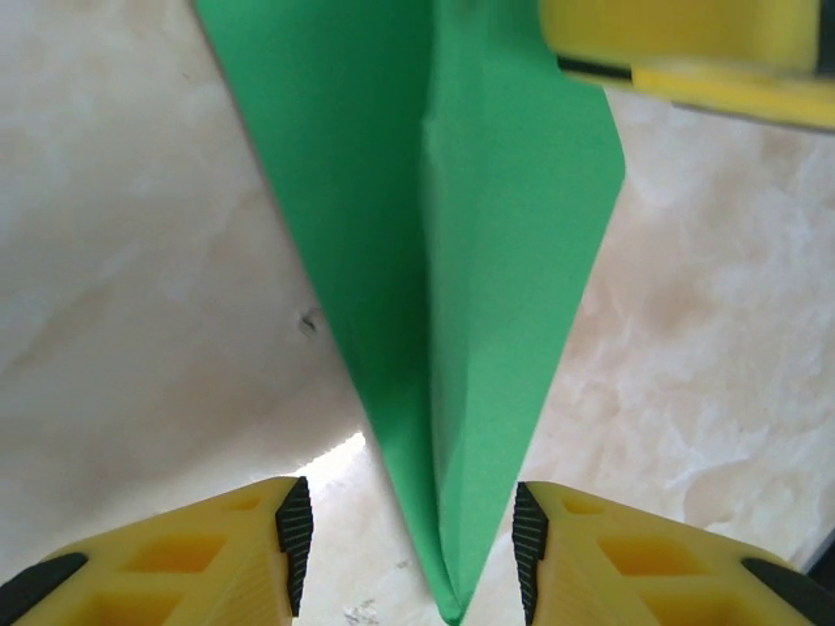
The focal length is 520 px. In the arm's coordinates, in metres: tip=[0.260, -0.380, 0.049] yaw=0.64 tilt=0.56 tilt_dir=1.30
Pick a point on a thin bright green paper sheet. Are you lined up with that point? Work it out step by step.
Thin bright green paper sheet: at (445, 175)
Where the gripper would land: (349, 443)
Gap right in the image ≈ 0.023 m
Gap up in the image ≈ 0.064 m
Image right, in the arm's axes = (cos(yaw), sin(yaw)) = (cos(0.64), sin(0.64)) = (0.802, 0.597)
Image up, in the arm's axes = (-sin(yaw), cos(yaw)) = (-0.597, 0.802)
Move = gap right × image right + gap up × image up = 0.023 × (0.802, 0.597) + 0.064 × (-0.597, 0.802) = (-0.020, 0.065) m
New position = tip + move = (0.260, -0.380) + (-0.020, 0.065) = (0.240, -0.315) m
Distance to move = √((-0.020)² + 0.065²) = 0.068 m
Lined up (within 0.02 m)? 0.068 ≥ 0.02, so no
